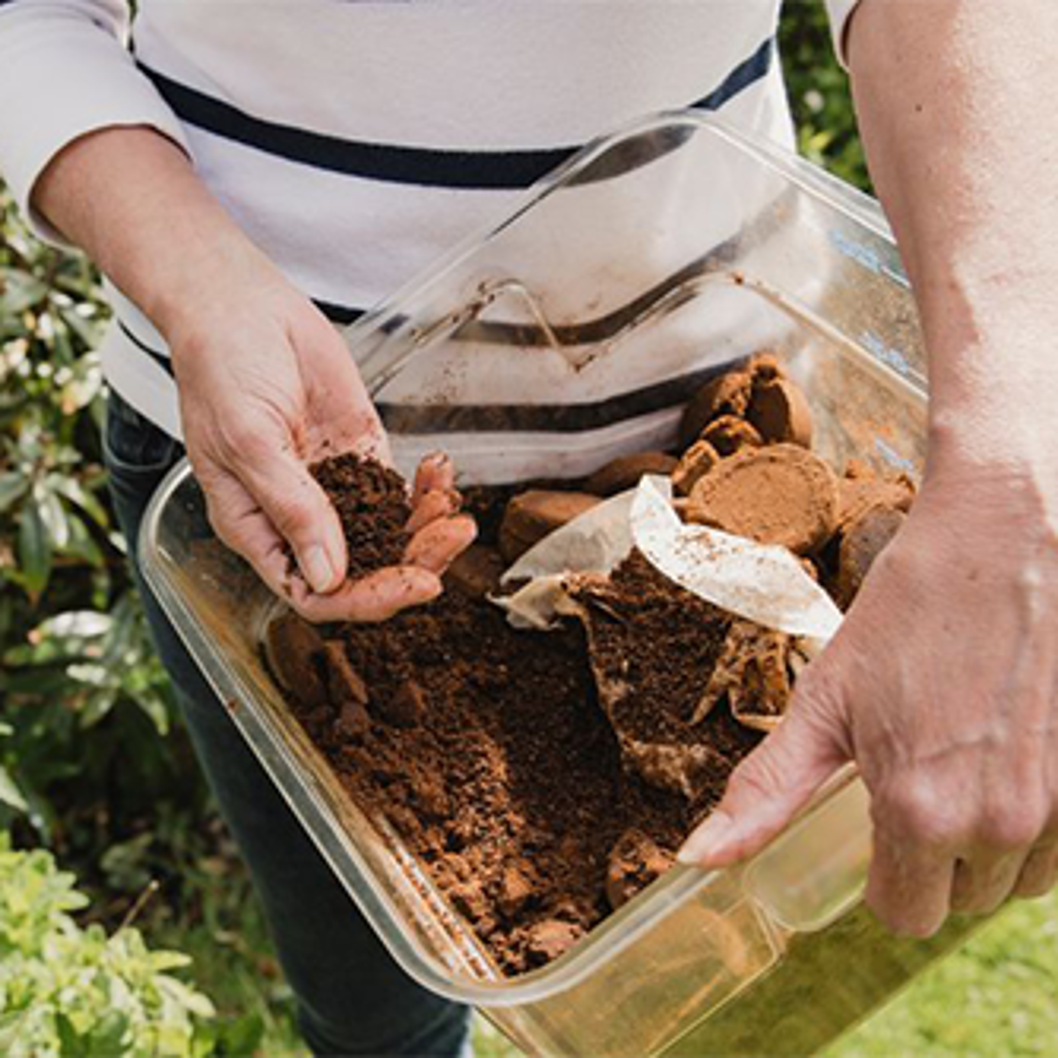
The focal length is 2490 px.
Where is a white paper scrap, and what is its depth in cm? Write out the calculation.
Pixel: (730, 568)
Opposite edges: (631, 511), (837, 628)
Apparent size = √((837 − 631)² + (628 − 511)²) = 237 px
True size ≈ 10.1 cm
Distance from the camera = focal length × true size ÷ apparent size = 2490 × 10.1 ÷ 237 = 106.1 cm
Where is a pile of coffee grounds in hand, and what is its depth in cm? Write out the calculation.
Pixel: (365, 511)
Opposite edges: (346, 454), (388, 565)
Apparent size = √((388 − 346)² + (565 − 454)²) = 119 px
True size ≈ 5.3 cm
Distance from the camera = focal length × true size ÷ apparent size = 2490 × 5.3 ÷ 119 = 110.9 cm
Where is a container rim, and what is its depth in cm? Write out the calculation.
Pixel: (673, 882)
Opposite edges: (312, 834), (891, 235)
Apparent size = √((891 − 312)² + (834 − 235)²) = 833 px
True size ≈ 34.4 cm
Distance from the camera = focal length × true size ÷ apparent size = 2490 × 34.4 ÷ 833 = 102.8 cm
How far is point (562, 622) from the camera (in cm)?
113.4
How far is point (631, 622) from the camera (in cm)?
109.4
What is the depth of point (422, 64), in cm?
119.5
